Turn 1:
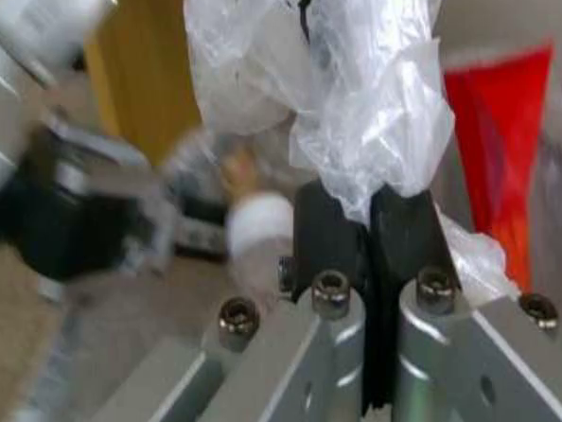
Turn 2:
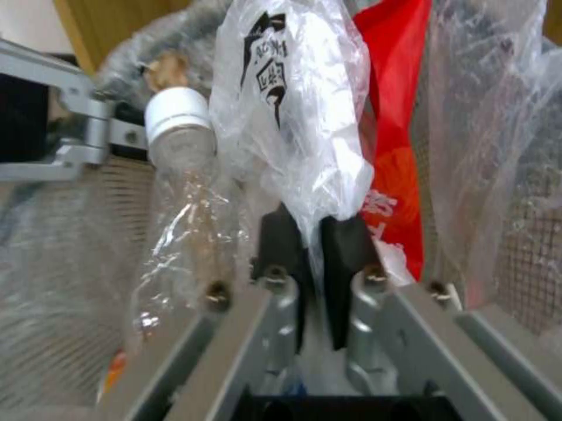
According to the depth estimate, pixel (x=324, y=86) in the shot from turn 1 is 13.1 cm from the camera.
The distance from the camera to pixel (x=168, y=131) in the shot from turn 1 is 45.0 cm.
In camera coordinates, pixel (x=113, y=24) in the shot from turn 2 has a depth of 32.1 cm.
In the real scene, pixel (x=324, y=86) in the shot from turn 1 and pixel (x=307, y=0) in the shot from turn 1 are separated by 1.9 cm, point to point.
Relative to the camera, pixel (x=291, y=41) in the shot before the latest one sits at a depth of 13.2 cm.
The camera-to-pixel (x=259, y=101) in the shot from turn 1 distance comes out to 14.4 cm.
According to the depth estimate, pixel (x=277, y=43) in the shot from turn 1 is 13.4 cm from the camera.
